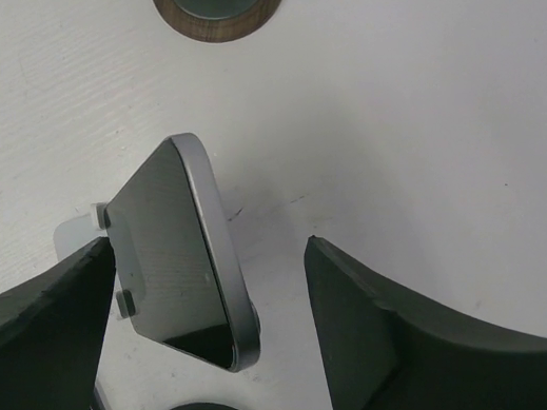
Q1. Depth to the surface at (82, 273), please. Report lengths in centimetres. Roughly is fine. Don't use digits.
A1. eleven centimetres

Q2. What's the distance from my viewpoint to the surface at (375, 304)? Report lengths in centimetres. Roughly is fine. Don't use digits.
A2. nine centimetres

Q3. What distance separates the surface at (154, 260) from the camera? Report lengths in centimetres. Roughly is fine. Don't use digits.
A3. seventeen centimetres

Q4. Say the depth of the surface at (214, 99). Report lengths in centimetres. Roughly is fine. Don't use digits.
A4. thirty centimetres

